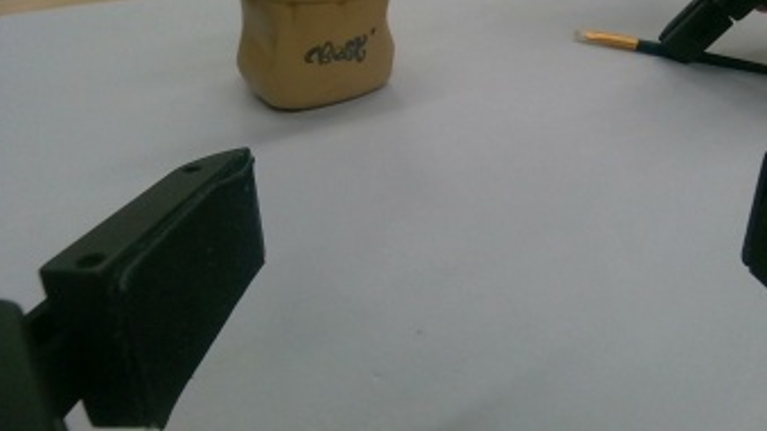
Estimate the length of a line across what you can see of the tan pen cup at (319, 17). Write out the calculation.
Physical size: about 7.1 cm
Edge pixels: (242, 21), (387, 14)
Size in pixels = sqrt((387 - 242)^2 + (21 - 14)^2) = 145 px
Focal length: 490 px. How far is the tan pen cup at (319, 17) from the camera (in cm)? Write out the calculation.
Distance = focal length * physical size / size in pixels = 490 * 7.1 / 145 = 24.0 cm
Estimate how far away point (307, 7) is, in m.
0.227
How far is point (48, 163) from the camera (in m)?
0.220
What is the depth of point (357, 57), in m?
0.253
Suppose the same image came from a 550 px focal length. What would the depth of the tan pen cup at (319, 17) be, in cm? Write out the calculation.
Distance = focal length * physical size / size in pixels = 550 * 7.1 / 145 = 26.9 cm
